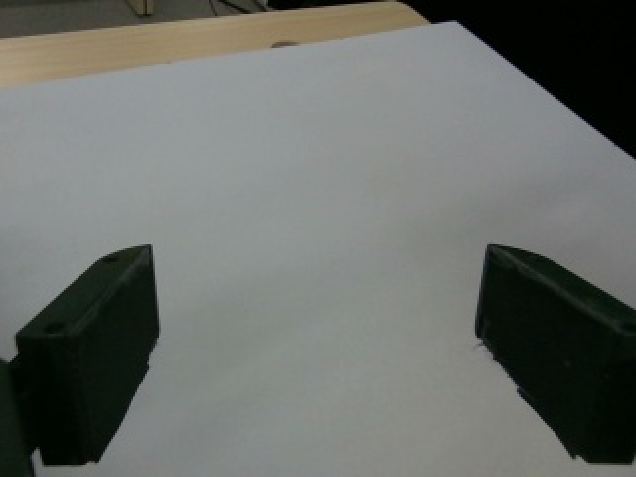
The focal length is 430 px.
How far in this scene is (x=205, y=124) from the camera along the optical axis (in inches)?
13.54

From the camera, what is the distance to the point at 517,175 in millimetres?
425

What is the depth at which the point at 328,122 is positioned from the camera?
1.288 feet

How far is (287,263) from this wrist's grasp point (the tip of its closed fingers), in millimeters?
174

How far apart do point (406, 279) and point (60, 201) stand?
0.774 ft

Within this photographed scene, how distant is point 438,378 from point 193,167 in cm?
21.9

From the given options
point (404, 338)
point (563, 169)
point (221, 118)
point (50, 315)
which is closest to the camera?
point (50, 315)

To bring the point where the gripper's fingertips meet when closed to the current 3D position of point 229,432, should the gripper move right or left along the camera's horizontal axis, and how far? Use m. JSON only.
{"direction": "left", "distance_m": 0.046}

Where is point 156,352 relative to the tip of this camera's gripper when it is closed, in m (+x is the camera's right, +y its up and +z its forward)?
(-0.088, -0.055, 0.112)

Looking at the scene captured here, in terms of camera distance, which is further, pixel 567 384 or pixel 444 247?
pixel 444 247

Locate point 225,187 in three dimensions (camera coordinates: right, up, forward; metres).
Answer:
(-0.068, 0.037, 0.309)

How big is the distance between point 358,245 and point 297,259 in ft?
0.164

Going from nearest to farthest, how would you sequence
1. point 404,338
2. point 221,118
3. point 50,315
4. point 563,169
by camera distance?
point 50,315, point 404,338, point 221,118, point 563,169

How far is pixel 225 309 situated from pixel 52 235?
0.114 m

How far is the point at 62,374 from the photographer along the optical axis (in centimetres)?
6.4

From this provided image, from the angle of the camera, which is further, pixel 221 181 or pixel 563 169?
pixel 563 169

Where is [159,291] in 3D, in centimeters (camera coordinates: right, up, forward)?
(-9.3, -3.1, 24.6)

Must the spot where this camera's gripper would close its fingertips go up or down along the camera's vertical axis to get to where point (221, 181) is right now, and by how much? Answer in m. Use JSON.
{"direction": "up", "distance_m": 0.048}

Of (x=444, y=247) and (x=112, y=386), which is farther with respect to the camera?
(x=444, y=247)

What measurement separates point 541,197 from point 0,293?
1.413ft

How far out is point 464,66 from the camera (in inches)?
21.26

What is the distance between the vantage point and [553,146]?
480 mm

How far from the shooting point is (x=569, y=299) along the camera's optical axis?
7.6cm

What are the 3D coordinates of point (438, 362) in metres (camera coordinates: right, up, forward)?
(0.074, -0.077, 0.275)

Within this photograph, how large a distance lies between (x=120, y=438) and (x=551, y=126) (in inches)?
20.63

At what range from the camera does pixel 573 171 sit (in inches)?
18.08

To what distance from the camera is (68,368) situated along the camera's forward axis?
64mm
